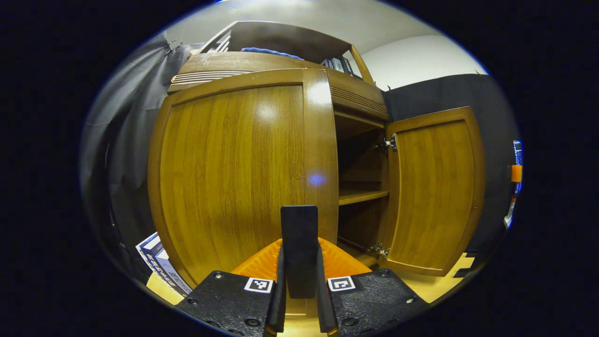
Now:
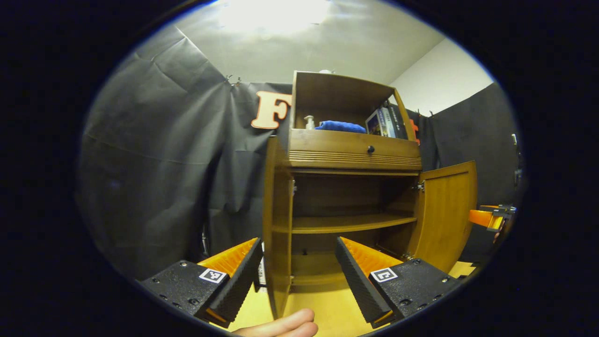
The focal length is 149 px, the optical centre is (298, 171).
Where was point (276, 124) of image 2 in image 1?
hidden
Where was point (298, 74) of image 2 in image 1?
[238, 23]
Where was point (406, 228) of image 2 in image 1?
[370, 208]
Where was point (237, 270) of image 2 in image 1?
on the gripper
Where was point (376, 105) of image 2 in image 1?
[325, 60]
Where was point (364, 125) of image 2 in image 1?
hidden
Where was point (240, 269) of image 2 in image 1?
on the gripper
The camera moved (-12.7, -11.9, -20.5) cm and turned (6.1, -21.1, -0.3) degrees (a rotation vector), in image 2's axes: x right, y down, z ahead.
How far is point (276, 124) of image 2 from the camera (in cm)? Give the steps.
Match in image 1: hidden, so can't triangulate
Depth ≈ 82.0 cm
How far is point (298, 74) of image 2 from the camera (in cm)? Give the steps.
Match in image 1: (238, 23)
Lens distortion: too large to triangulate
Depth ≈ 57.4 cm
